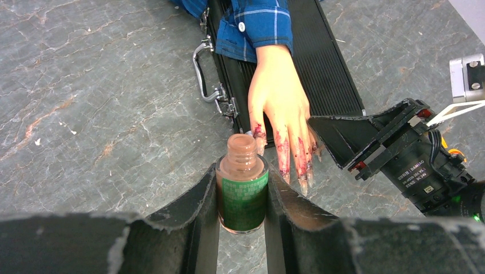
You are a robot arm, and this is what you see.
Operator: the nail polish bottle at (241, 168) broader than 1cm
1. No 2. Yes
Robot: 2
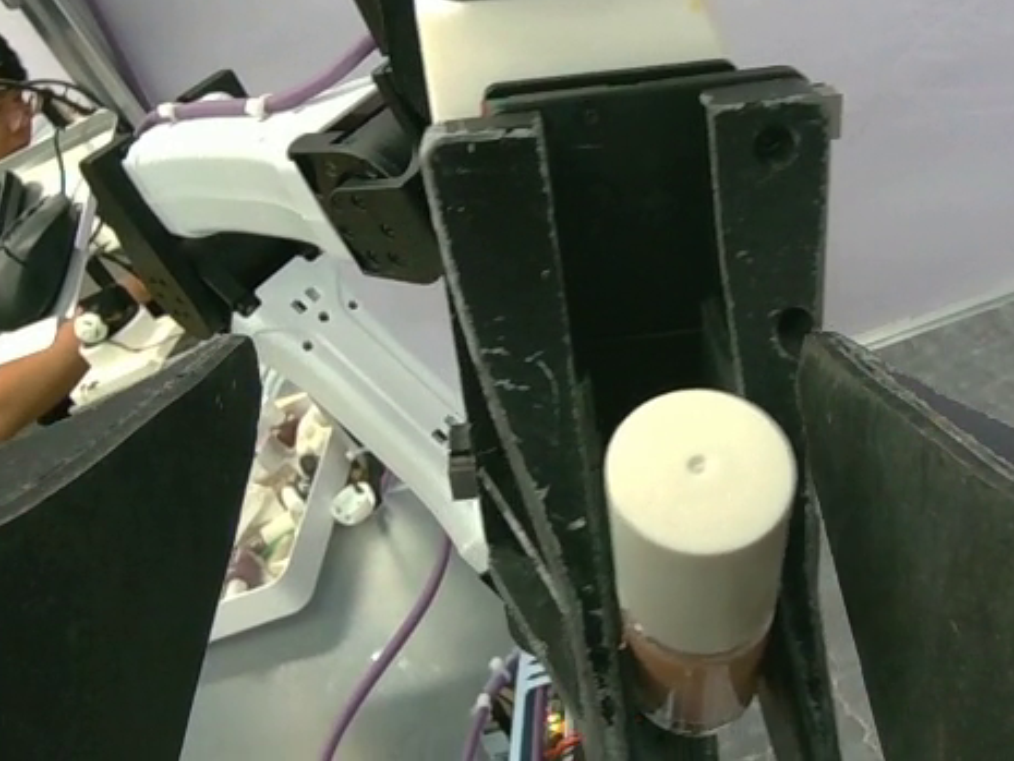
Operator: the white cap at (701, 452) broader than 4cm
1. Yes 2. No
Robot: 2
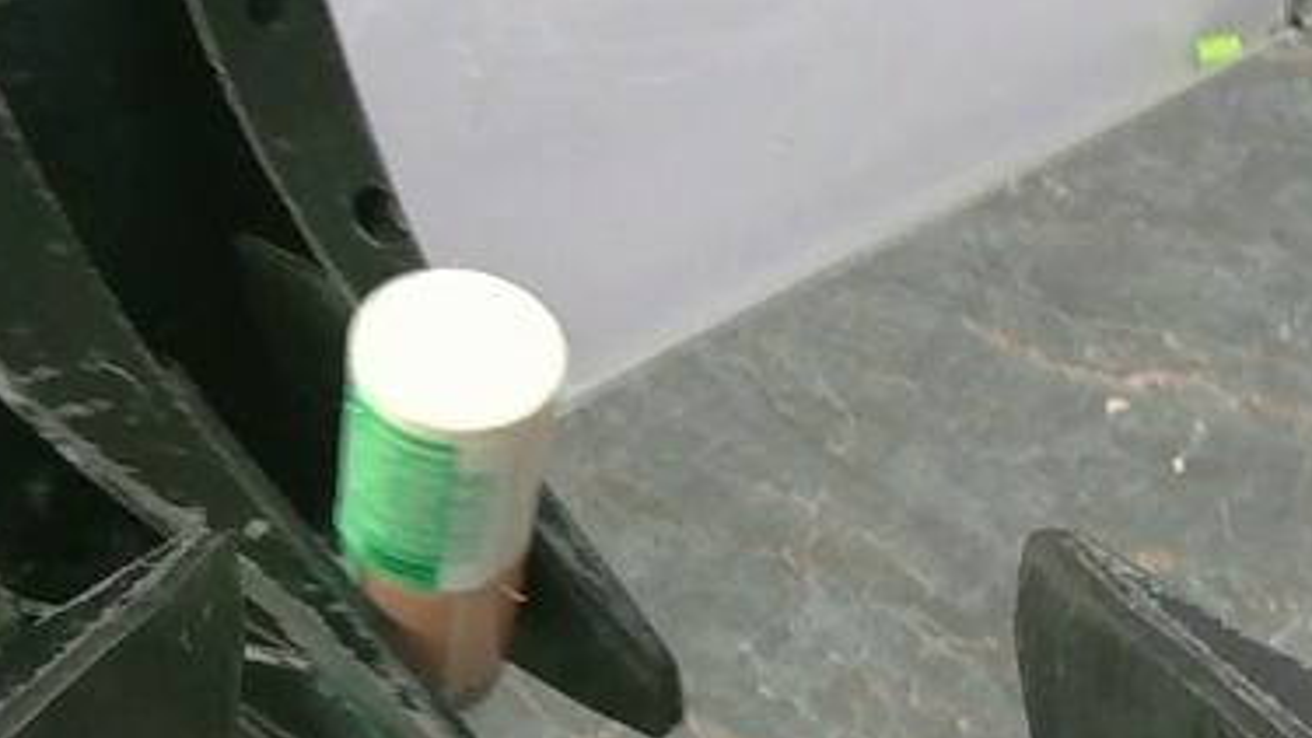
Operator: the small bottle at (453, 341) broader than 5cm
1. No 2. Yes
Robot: 1
